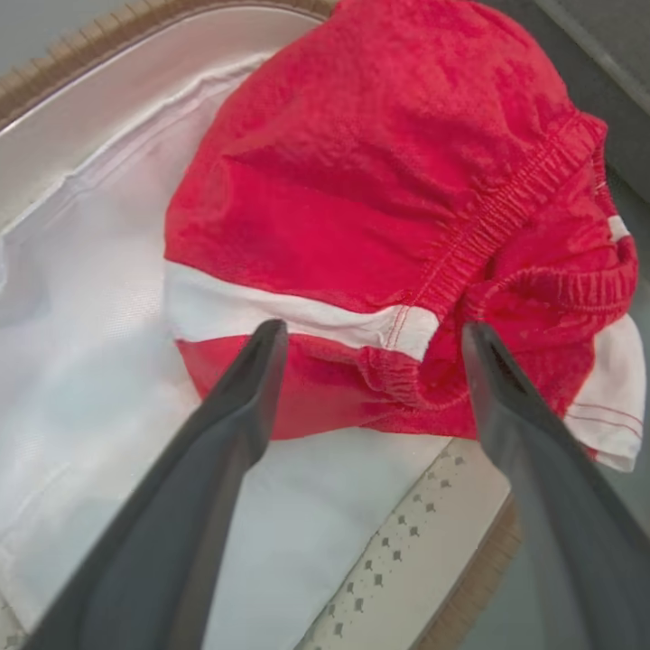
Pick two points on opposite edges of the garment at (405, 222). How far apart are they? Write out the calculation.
Actual span ≈ 20.6 cm
Edge pixels: (171, 201), (633, 243)
Span in the image = sqrt((633 - 171)^2 + (243 - 201)^2) = 464 px
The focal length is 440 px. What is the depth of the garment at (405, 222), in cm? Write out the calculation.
Depth = focal length * actual span / span in the image = 440 * 20.6 / 464 = 19.5 cm
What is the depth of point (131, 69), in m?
0.174
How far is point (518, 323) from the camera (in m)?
0.184
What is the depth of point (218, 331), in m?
0.199
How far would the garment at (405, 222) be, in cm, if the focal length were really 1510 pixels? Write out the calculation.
Depth = focal length * actual span / span in the image = 1510 * 20.6 / 464 = 67.0 cm
